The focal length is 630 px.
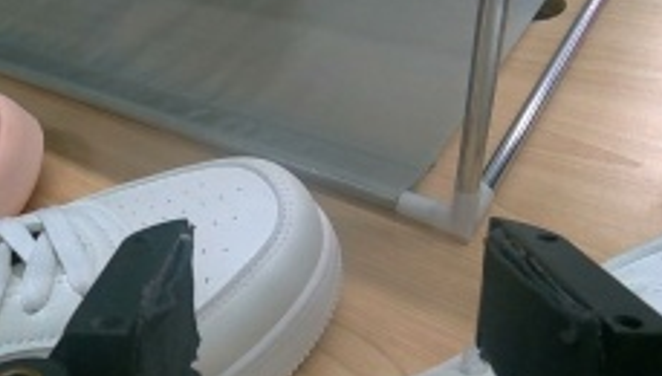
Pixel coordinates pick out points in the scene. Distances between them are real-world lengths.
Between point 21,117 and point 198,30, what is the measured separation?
15.3 centimetres

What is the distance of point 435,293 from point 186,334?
0.599 feet

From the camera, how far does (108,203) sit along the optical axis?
21.7cm

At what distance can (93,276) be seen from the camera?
0.181 meters

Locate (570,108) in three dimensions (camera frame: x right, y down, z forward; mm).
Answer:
(125, -41, 343)

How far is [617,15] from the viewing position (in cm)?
40.7

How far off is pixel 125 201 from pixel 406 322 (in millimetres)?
118

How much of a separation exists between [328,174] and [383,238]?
4.5cm

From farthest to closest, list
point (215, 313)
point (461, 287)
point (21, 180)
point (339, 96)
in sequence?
1. point (339, 96)
2. point (21, 180)
3. point (461, 287)
4. point (215, 313)

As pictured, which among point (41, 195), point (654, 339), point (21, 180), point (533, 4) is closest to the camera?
point (654, 339)

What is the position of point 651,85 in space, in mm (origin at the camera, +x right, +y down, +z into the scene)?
(171, -54, 354)

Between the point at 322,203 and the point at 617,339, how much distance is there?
0.769ft

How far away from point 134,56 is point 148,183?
203 millimetres

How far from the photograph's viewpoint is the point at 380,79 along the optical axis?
14.51 inches

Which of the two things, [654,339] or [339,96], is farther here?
[339,96]

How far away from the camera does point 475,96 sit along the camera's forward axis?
233 mm

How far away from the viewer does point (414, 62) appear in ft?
1.244

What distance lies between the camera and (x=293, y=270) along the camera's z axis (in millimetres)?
214

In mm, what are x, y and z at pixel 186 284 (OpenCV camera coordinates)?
(-21, 14, 91)

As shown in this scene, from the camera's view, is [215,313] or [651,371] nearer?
[651,371]

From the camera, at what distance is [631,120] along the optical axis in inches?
13.13

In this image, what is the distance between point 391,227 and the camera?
28.7cm
